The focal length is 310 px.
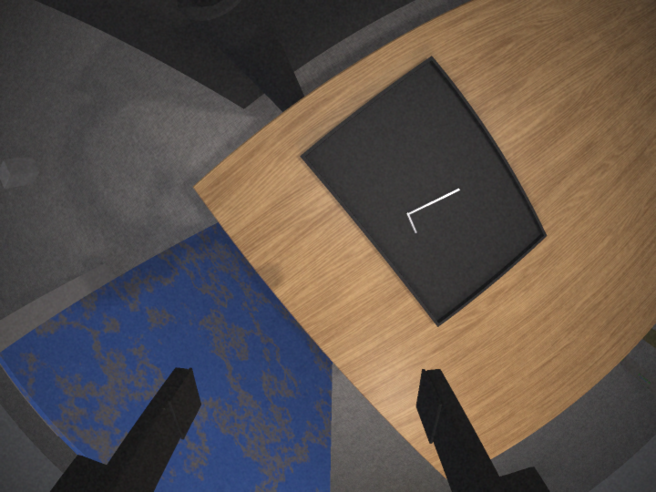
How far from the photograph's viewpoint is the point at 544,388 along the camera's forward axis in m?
0.398

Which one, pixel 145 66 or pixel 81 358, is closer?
pixel 81 358

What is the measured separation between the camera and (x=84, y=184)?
125.0 cm

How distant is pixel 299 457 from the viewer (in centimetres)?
61.8

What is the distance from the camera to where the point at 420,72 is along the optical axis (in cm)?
29.2

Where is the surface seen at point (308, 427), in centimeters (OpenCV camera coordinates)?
(-5.2, 48.3, 73.8)

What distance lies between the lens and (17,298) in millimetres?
1447

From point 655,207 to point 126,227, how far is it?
1815mm

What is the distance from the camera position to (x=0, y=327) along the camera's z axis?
0.643m

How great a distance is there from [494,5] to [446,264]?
0.331 m

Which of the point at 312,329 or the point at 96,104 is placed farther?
the point at 96,104

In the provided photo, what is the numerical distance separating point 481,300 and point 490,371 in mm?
123

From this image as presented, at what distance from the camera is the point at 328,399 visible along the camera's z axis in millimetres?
943

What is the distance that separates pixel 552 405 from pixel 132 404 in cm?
70.0

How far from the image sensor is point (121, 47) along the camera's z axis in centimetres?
107.9

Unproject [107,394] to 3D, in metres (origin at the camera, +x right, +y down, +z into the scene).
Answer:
(-0.318, 0.215, 0.338)

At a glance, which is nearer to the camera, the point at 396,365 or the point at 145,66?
the point at 396,365
